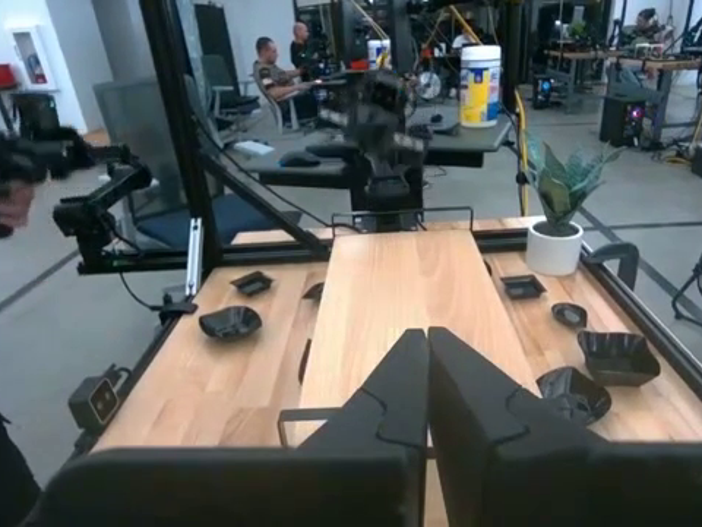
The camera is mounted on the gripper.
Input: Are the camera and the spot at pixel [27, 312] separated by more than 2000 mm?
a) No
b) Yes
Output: b
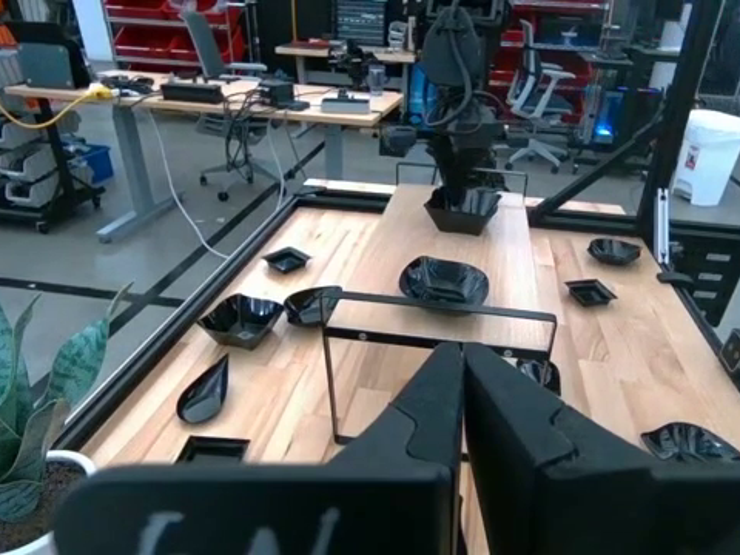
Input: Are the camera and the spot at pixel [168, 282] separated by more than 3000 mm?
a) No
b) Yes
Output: a
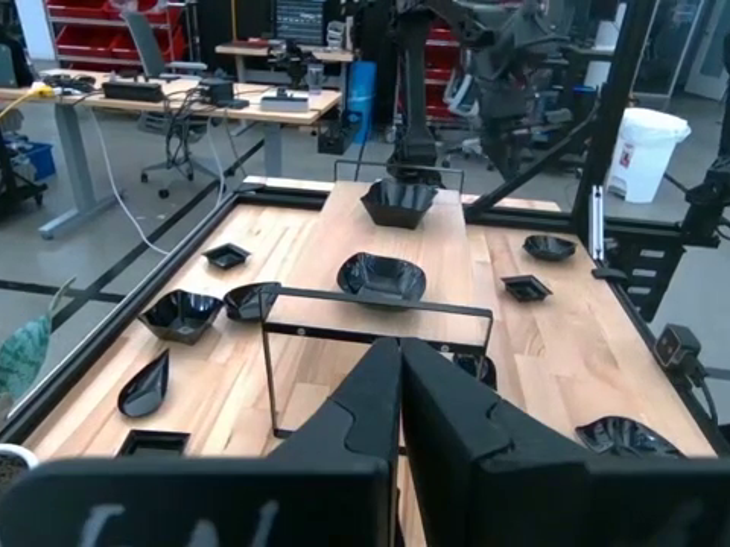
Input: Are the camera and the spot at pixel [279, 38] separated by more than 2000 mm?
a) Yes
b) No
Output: a
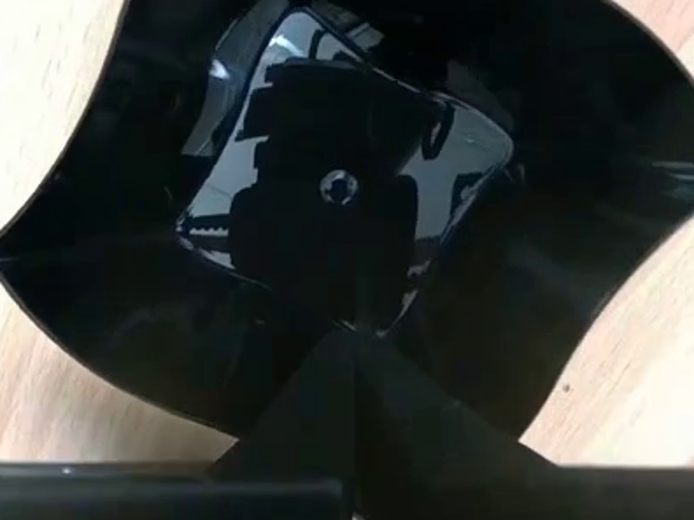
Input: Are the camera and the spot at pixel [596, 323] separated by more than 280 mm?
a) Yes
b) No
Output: b
